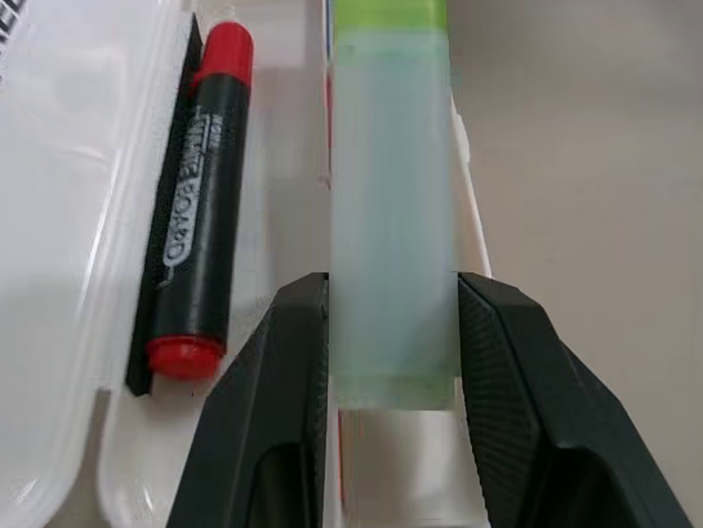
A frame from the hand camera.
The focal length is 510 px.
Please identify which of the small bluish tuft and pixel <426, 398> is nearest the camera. I can't see the small bluish tuft here.
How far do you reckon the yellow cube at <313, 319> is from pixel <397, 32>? I can't see the yellow cube here.
Give me the range from the camera to the red marker. 129 millimetres
